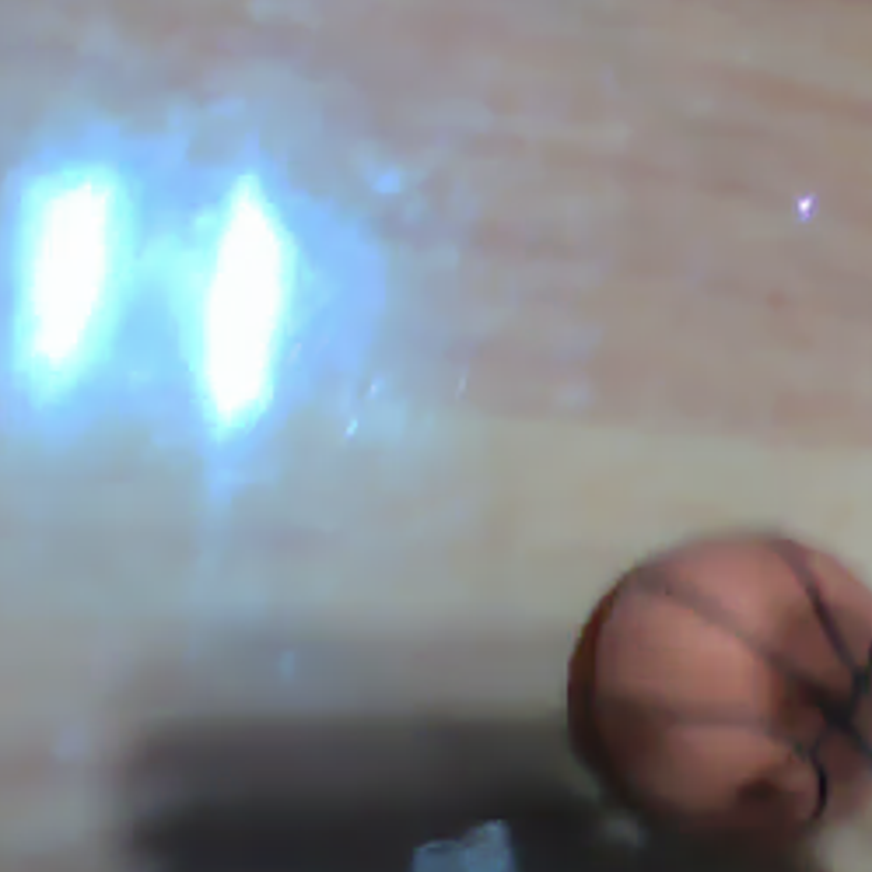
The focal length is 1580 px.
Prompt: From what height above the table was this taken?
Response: The camera is 13.0 inches above the table.

